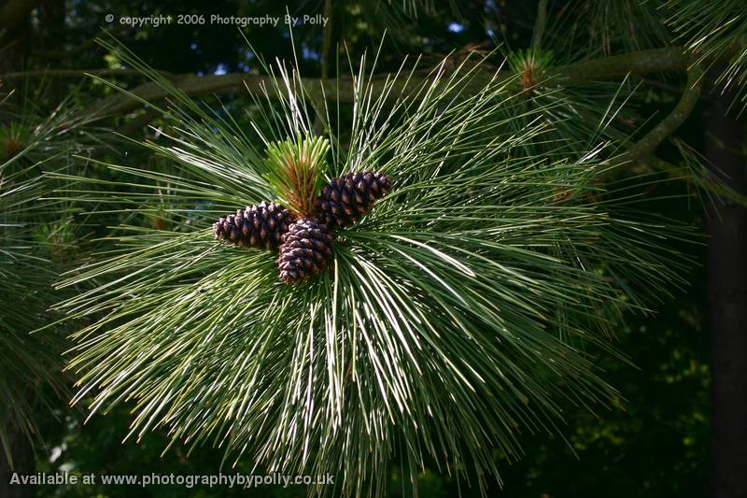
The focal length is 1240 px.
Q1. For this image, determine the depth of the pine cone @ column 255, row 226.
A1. 83.4 centimetres.

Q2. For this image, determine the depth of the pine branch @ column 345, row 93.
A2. 137.4 centimetres.

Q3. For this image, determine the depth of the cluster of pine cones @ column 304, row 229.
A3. 82.7 centimetres.

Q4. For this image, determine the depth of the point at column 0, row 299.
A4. 104.1 centimetres.

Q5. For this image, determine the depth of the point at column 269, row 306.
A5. 83.4 centimetres.

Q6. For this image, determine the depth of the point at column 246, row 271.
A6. 87.2 centimetres.

